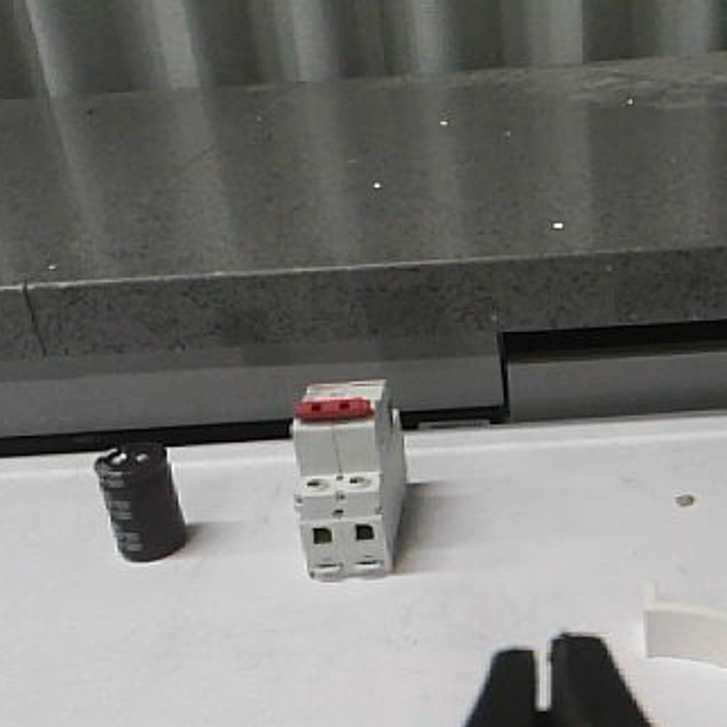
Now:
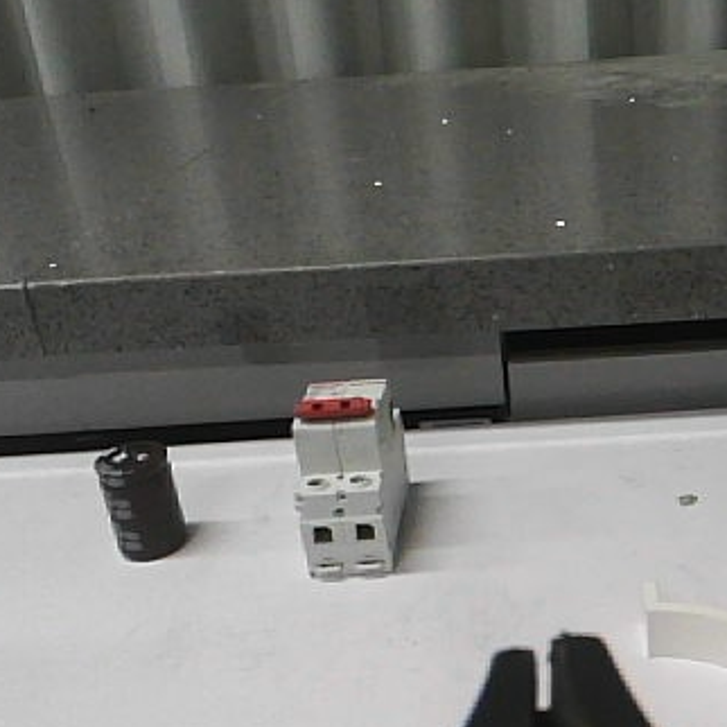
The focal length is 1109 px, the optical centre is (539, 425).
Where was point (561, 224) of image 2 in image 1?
[559, 226]
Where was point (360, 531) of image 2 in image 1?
[359, 532]
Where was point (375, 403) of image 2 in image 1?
[374, 403]
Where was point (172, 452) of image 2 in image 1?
[172, 453]
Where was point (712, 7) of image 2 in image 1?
[710, 9]
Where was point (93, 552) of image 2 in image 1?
[93, 552]
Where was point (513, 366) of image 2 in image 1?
[512, 367]
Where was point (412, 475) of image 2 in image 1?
[411, 475]
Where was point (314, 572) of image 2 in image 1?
[314, 572]
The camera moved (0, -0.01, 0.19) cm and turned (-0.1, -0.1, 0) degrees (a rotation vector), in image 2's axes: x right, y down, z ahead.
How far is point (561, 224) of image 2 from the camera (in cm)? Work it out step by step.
Match in image 1: (559, 226)
Lens distortion: small
Without the rotation = (559, 226) rotated by (0.1, 0.1, 0) degrees = (561, 224)
Parallax in x = 561 - 561 = 0 px, too small to triangulate
Estimated depth: about 57.3 cm
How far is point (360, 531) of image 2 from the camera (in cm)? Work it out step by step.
Match in image 1: (359, 532)
Lens distortion: small
Without the rotation = (359, 532) rotated by (0.1, 0.1, 0) degrees = (361, 530)
Parallax in x = 361 - 360 = 1 px, too small to triangulate
Estimated depth: about 46.0 cm
